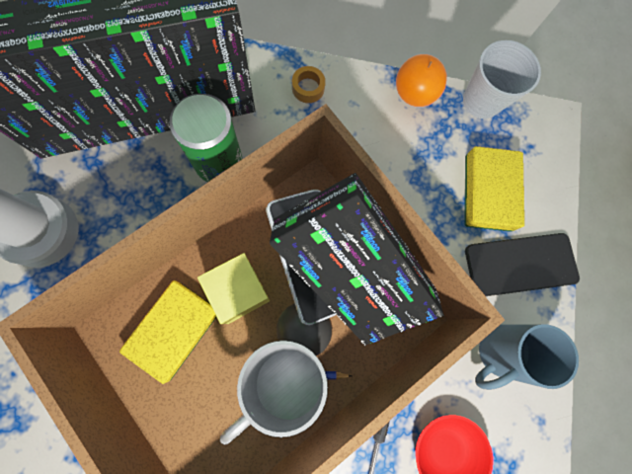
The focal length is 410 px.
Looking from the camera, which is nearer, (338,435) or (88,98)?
(338,435)

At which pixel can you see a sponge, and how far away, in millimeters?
(169,332), 480 millimeters

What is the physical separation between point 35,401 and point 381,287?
1.419 ft

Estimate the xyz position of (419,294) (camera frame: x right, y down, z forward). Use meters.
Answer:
(0.101, 0.057, 0.397)

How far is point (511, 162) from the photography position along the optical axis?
0.553 m

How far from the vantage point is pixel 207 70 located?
1.521 feet

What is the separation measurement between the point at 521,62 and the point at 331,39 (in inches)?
20.76

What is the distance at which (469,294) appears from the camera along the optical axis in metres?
0.424

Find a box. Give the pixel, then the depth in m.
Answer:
(355, 262), 0.374 m

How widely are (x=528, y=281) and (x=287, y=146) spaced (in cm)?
36.4

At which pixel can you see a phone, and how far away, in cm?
(522, 264), 54.6 cm

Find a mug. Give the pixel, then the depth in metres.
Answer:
(279, 391), 0.437 metres

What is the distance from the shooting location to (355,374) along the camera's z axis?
1.667ft

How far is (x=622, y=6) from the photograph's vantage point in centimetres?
150.6

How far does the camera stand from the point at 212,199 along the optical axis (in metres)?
0.448

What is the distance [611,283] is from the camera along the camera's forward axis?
1.275 m

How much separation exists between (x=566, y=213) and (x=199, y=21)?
0.531m

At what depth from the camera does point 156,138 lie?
0.561 meters

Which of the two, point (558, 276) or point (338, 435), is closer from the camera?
point (338, 435)

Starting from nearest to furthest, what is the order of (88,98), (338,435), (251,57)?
(338,435) < (88,98) < (251,57)

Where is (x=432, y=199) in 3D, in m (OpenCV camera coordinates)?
(0.162, -0.052, 0.567)
